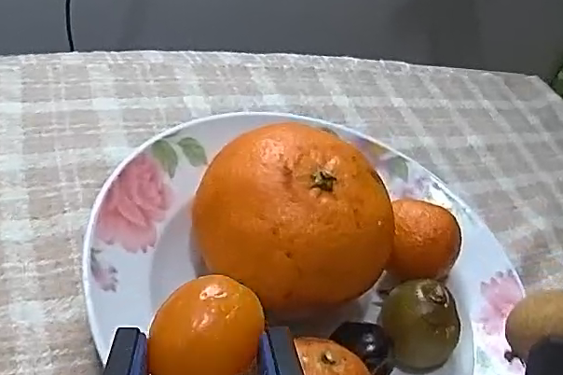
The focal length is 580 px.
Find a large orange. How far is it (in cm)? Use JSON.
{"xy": [295, 215], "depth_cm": 17.8}
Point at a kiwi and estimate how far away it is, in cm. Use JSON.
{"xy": [548, 312], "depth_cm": 14.8}
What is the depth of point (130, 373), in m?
0.10
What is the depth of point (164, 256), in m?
0.21
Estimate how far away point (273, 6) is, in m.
0.55
